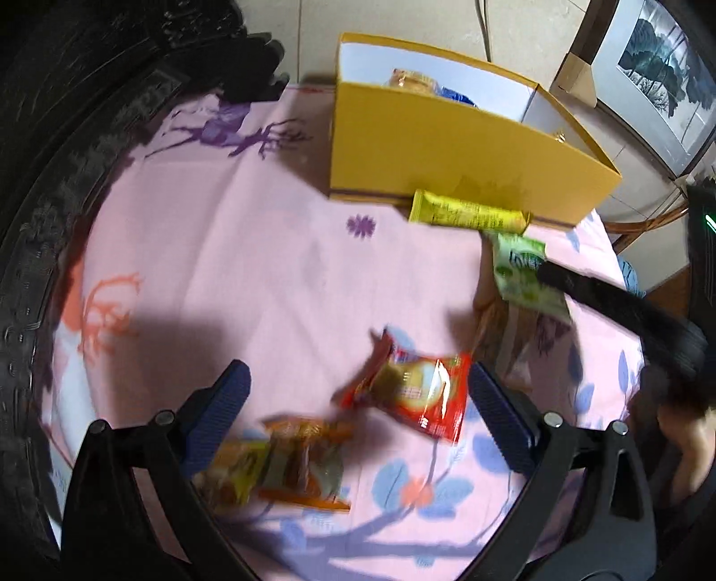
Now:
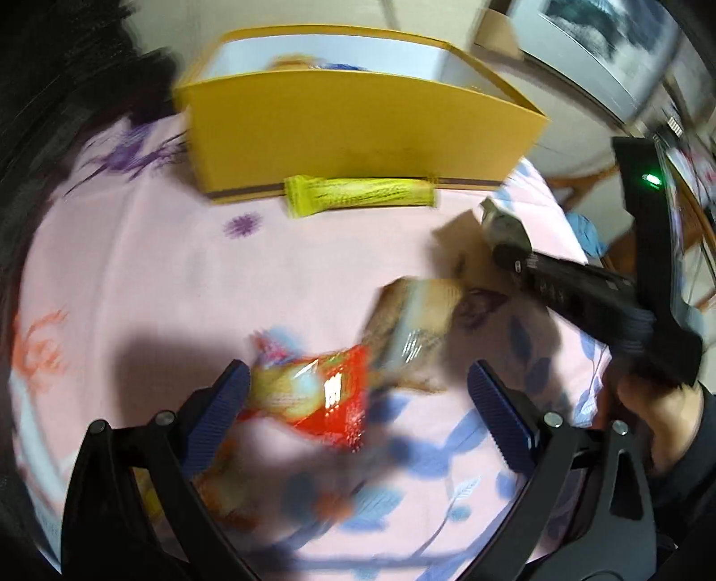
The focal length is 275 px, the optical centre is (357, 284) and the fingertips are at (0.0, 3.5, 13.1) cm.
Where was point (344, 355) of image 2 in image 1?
[458, 359]
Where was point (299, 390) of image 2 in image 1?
[423, 385]
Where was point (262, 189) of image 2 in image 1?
[381, 195]
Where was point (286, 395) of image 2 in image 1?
[413, 388]
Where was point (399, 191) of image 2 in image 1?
[496, 220]
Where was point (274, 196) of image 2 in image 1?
[390, 204]
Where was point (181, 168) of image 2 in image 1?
[290, 157]
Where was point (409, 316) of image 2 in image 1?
[506, 333]
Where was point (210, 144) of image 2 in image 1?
[342, 143]
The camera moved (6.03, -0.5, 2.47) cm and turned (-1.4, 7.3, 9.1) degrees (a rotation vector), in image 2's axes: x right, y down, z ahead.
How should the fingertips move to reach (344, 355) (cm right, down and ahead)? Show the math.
In image 1: (458, 359)
Lens distortion: too large to triangulate
Depth by eye: about 15.7 cm
Right of the camera: about -0.8 cm
Down from the camera: about 4.2 cm
From the fingertips = (right, down, depth) - fingertips = (-0.8, 4.2, 15.7) - (0.0, 3.5, 13.1) = (-0.8, 0.7, 2.6) cm
If I closed now, would that point be between the fingertips? no
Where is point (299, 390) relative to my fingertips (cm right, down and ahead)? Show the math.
In image 1: (423, 385)
Lens distortion: too large to triangulate
Depth by eye: about 13.8 cm
Right of the camera: about -3.1 cm
Down from the camera: about 5.7 cm
From the fingertips = (right, down, depth) - fingertips = (-3.1, 5.7, 13.8) - (0.0, 3.5, 13.1) = (-3.1, 2.2, 0.7) cm
If I closed now, would that point be between the fingertips? no
